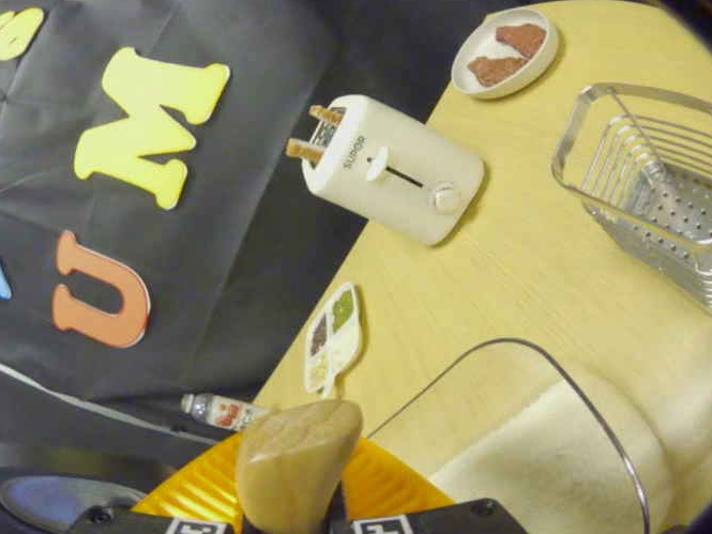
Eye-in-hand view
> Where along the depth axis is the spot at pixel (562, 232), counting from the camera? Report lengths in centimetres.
25 centimetres
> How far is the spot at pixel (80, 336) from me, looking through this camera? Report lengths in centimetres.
71 centimetres
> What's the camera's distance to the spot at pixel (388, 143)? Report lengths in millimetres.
311 millimetres
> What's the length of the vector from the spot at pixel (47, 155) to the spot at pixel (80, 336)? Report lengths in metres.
0.57 metres
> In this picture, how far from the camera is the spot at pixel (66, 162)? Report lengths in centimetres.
57 centimetres
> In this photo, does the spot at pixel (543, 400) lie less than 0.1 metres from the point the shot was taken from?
No
